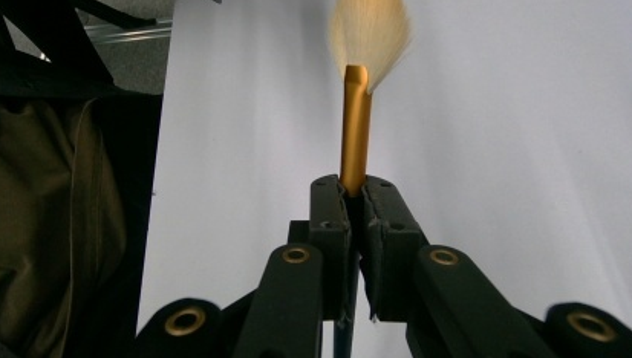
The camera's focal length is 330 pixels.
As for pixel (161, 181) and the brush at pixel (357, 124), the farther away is pixel (161, 181).
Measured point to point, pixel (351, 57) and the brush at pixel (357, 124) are 0.7 inches apart.
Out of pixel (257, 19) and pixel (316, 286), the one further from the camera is pixel (257, 19).
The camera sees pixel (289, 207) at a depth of 9.0 inches.
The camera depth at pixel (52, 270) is 11.4 inches.
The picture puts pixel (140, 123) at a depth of 15.3 inches.
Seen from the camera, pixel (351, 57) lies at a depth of 3.5 inches.
